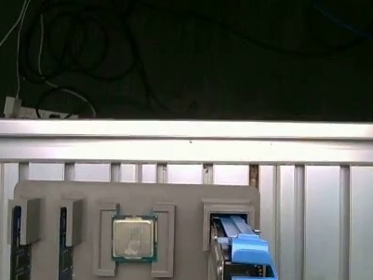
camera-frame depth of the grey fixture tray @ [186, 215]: 12.1 inches
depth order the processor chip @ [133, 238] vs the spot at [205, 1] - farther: the spot at [205, 1]
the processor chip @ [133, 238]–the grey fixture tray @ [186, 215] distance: 1.8 inches
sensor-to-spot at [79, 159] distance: 12.8 inches
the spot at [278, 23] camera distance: 45.9 inches
